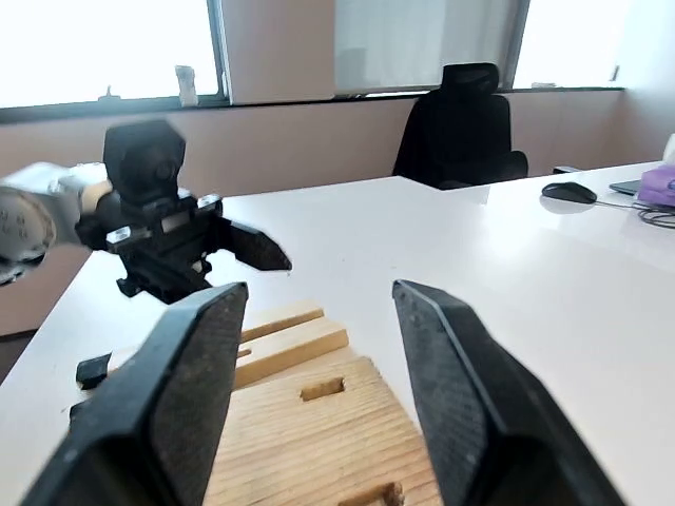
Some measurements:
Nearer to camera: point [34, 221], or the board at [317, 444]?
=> board at [317, 444]
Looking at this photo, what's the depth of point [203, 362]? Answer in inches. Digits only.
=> 2.9
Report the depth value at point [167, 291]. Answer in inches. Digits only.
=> 9.1
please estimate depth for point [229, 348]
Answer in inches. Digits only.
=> 3.5
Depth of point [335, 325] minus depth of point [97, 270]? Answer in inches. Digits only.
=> -7.7
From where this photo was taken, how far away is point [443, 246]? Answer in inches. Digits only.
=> 20.6
